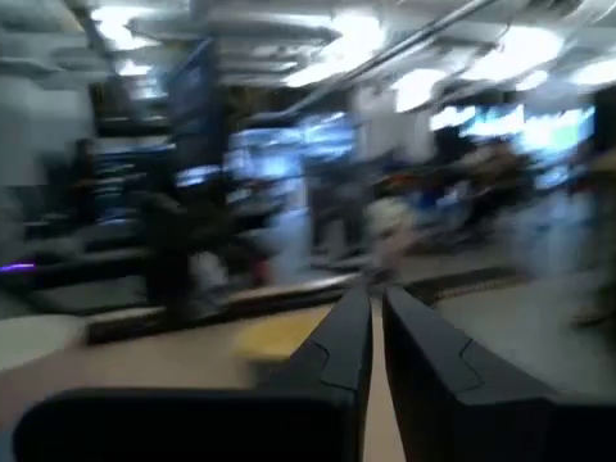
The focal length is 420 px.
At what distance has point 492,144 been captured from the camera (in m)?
4.133

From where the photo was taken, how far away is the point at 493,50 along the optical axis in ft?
13.595

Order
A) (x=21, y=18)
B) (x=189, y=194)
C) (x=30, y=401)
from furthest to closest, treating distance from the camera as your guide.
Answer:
(x=21, y=18), (x=189, y=194), (x=30, y=401)

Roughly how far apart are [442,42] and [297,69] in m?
1.530

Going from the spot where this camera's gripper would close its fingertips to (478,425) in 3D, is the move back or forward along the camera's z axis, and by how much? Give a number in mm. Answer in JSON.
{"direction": "back", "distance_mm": 56}

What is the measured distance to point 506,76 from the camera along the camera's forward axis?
4.117m

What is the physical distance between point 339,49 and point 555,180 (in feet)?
8.296

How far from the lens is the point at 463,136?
4.207 metres

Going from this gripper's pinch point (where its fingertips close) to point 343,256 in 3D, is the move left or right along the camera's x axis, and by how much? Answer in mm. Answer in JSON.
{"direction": "right", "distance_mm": 211}

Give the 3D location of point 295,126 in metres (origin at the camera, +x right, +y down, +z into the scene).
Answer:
(-0.121, -1.095, 4.378)

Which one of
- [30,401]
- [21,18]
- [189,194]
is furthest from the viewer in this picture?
[21,18]

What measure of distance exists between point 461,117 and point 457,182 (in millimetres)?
688

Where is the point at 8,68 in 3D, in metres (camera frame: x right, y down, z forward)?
(-2.688, -1.460, 3.874)

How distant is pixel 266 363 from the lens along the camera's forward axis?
1.606 ft

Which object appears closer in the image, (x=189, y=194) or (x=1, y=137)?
(x=189, y=194)

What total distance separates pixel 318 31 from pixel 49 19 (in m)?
2.464

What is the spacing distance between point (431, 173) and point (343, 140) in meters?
0.991

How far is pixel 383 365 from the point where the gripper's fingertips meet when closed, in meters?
0.465

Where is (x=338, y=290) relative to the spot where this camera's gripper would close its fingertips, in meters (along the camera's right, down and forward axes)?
(0.046, 0.103, 0.739)

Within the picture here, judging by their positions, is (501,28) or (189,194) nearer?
(189,194)

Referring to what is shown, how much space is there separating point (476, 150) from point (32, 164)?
167.16 inches

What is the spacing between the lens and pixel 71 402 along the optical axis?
0.035 m

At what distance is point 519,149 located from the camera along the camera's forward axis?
4.062m

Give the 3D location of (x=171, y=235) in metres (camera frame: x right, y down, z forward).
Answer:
(-0.182, 0.006, 0.568)

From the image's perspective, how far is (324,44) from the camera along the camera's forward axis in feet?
13.989

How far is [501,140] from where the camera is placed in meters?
4.111
